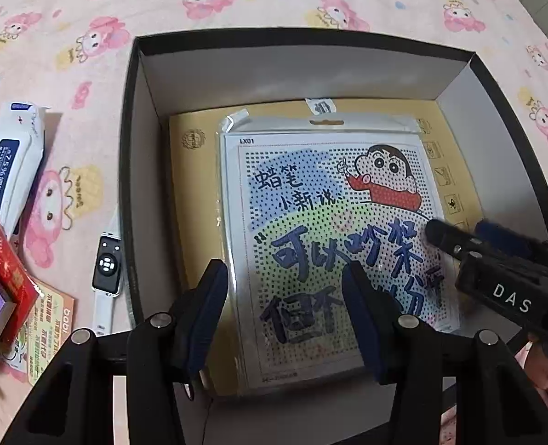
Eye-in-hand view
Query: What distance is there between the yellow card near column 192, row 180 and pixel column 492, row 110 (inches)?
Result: 10.7 inches
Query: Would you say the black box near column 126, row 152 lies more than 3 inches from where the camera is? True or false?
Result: true
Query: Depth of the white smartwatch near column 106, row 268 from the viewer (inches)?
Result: 7.1 inches
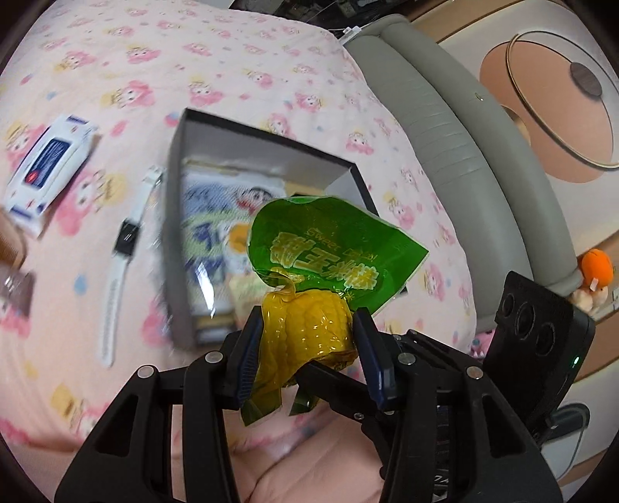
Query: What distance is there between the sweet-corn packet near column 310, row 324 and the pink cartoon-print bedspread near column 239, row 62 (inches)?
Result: 26.4 inches
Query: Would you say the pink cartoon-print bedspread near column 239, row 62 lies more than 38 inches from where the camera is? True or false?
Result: false
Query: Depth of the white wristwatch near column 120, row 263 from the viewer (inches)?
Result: 7.4 inches
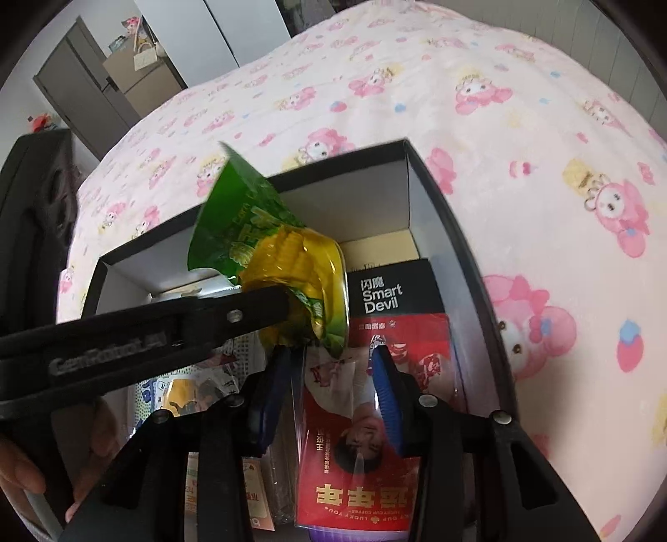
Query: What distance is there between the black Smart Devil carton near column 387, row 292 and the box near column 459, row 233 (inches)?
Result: 2.8 inches
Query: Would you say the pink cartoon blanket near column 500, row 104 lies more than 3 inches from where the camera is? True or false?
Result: true
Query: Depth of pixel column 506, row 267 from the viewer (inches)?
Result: 5.9 inches
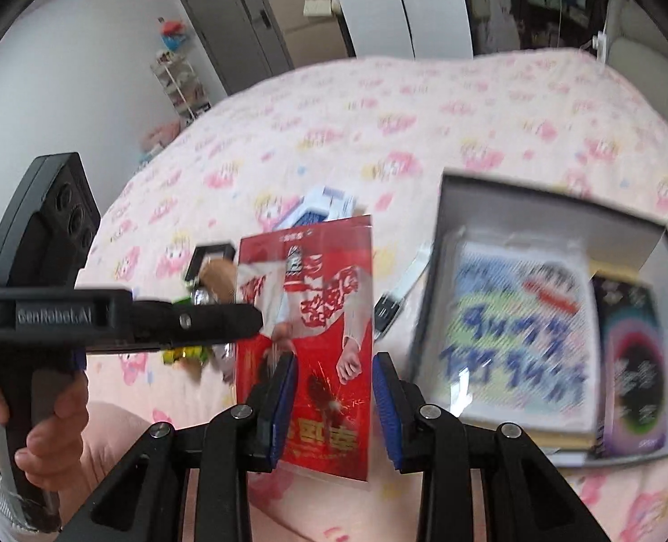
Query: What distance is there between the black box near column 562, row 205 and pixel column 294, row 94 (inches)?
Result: 27.9 inches
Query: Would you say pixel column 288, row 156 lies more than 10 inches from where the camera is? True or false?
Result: true
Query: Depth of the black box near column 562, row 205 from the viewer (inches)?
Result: 7.2 inches
